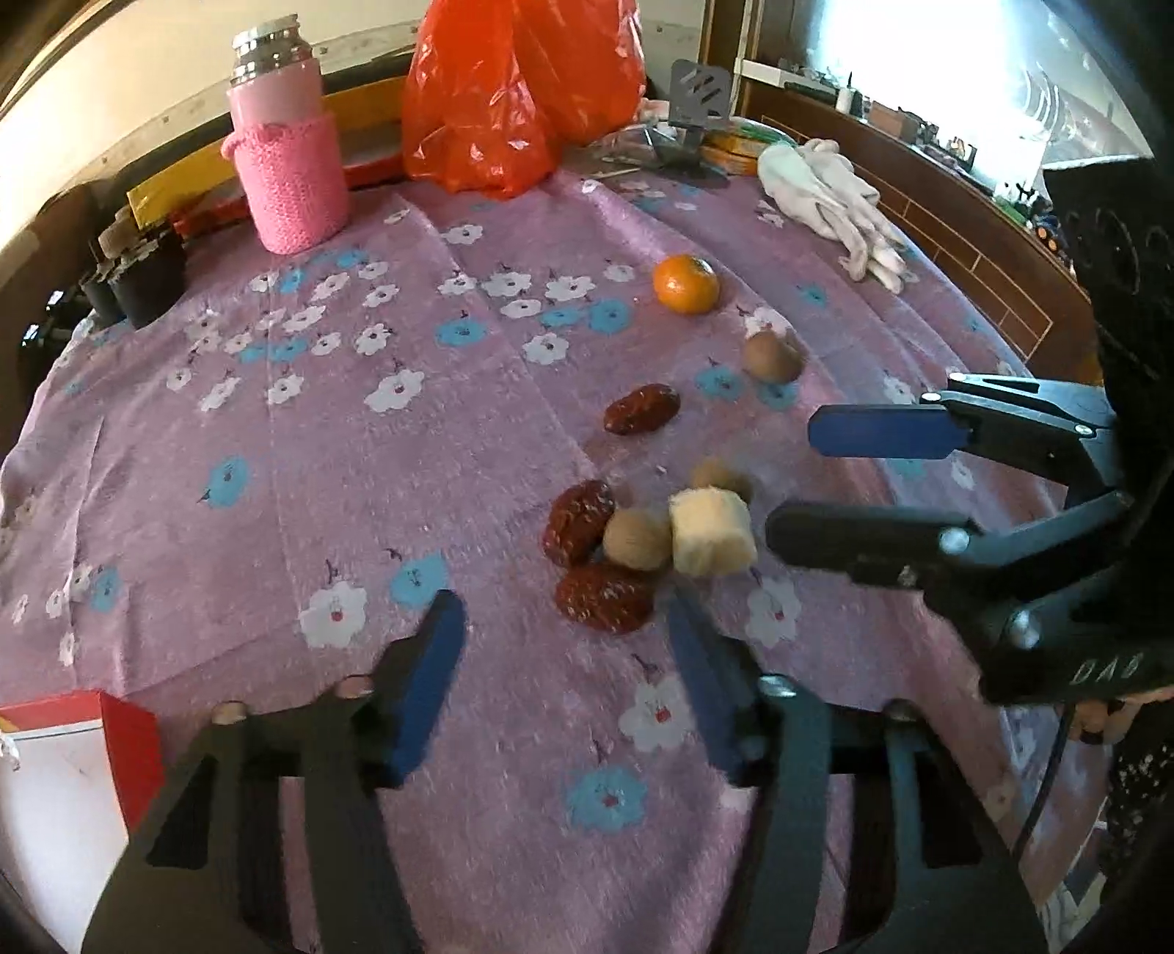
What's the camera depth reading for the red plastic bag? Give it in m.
About 0.231 m from the camera.
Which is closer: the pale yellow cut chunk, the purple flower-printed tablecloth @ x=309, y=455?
The pale yellow cut chunk is nearer.
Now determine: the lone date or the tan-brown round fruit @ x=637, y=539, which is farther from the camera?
The lone date is further.
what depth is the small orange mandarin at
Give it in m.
That's 0.206 m.
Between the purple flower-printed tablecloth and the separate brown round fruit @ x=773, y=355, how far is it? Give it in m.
It's about 0.202 m.
